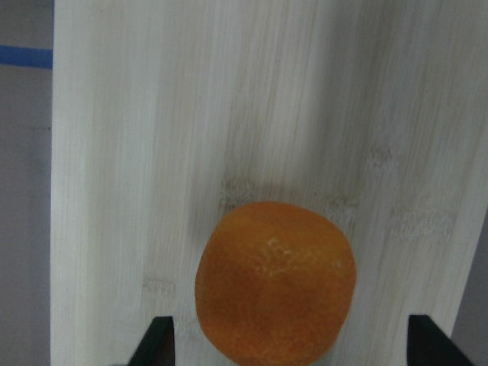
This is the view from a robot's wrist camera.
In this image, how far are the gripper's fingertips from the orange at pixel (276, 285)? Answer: I estimate 1.1 in.
